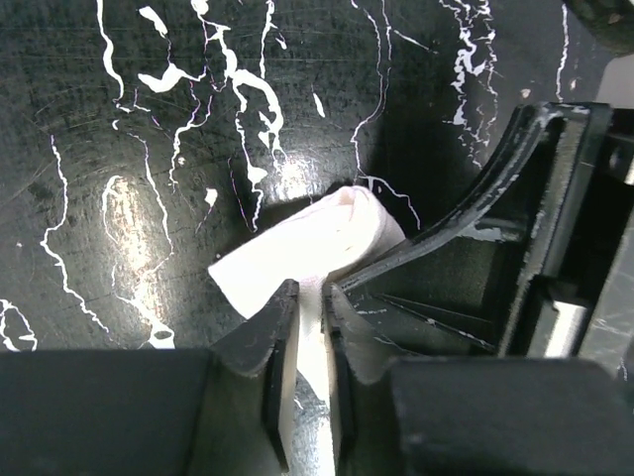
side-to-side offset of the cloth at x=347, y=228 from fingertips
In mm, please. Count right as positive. 13
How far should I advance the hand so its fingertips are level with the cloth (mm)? 20
